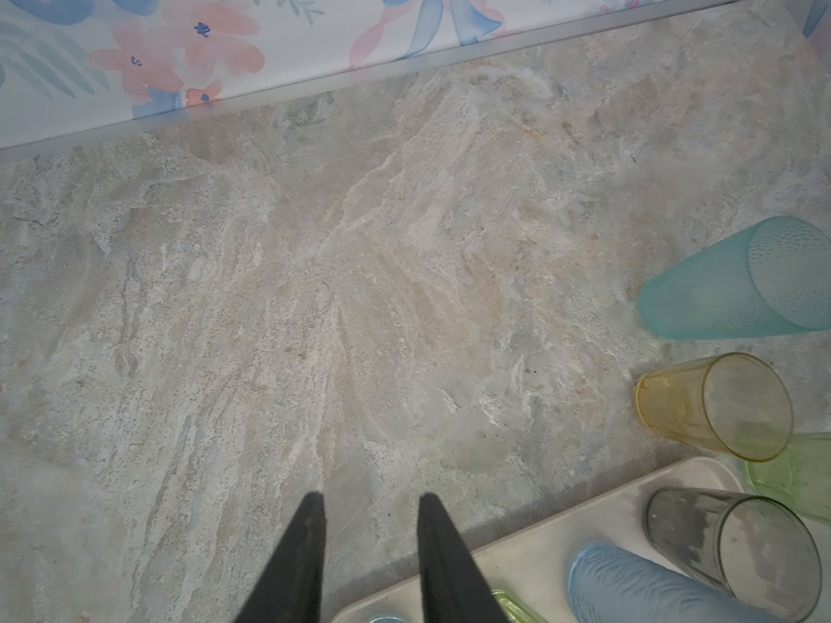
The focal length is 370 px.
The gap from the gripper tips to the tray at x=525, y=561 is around 29.3 centimetres.
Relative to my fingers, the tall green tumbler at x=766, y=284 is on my right.
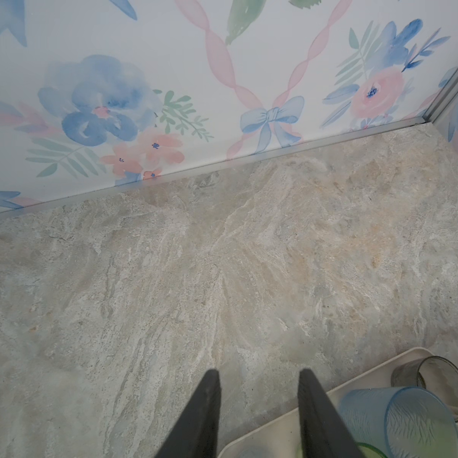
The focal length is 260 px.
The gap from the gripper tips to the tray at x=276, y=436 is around 34.4 centimetres.
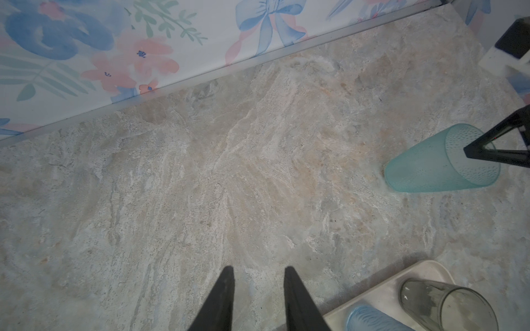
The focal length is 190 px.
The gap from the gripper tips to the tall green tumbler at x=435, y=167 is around 29.0 centimetres.
